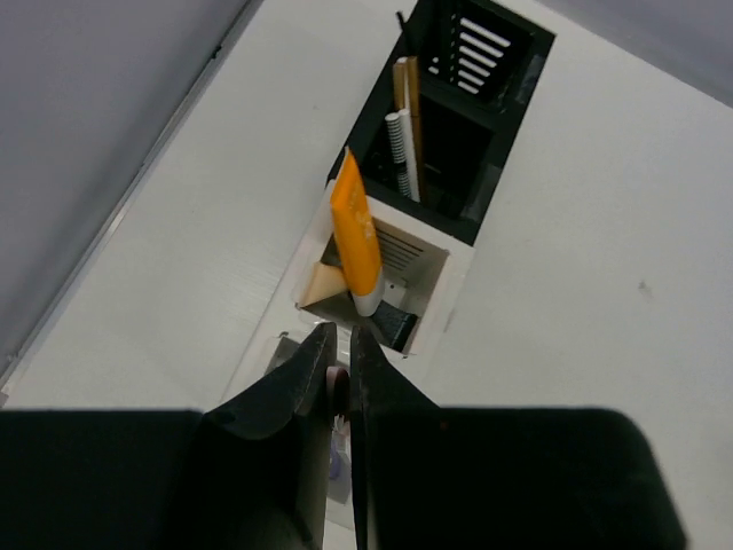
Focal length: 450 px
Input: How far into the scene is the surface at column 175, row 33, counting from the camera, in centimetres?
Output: 40.3
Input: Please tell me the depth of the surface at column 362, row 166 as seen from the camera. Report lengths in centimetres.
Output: 29.9
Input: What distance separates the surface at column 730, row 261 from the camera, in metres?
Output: 0.468
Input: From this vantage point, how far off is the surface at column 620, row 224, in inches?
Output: 18.1
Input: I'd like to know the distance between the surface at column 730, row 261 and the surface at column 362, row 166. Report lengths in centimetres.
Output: 42.8
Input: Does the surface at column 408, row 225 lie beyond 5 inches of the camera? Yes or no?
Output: Yes.
